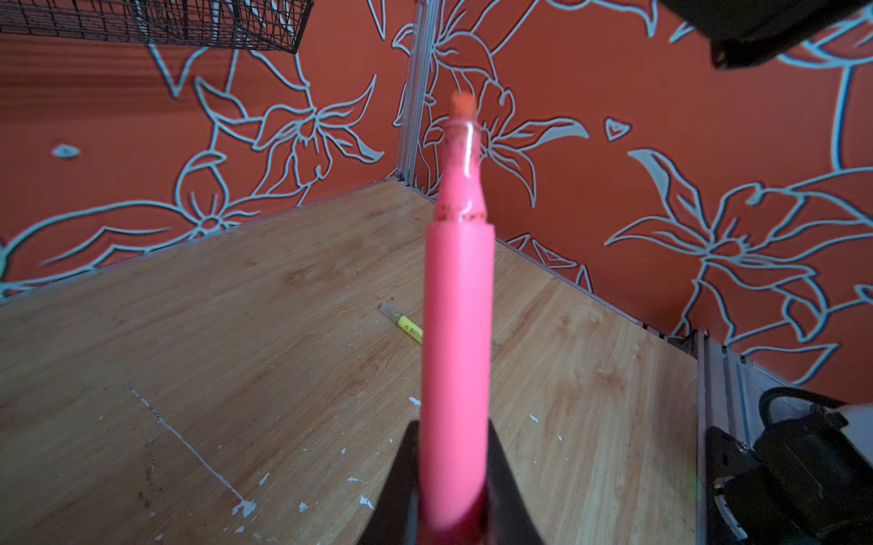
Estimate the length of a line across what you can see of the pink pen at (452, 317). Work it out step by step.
Real span ≈ 1.5 cm
Edges: (423, 317), (491, 319)
Apparent span = √((491 - 423)² + (319 - 317)²) = 68 px
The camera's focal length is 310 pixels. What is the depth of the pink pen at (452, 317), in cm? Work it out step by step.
Depth = focal length · real span / apparent span = 310 · 1.5 / 68 = 6.8 cm
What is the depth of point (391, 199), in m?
0.701
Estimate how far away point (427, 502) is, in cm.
6.8
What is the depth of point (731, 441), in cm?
39.9
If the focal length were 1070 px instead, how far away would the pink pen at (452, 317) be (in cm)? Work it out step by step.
Depth = focal length · real span / apparent span = 1070 · 1.5 / 68 = 23.6 cm
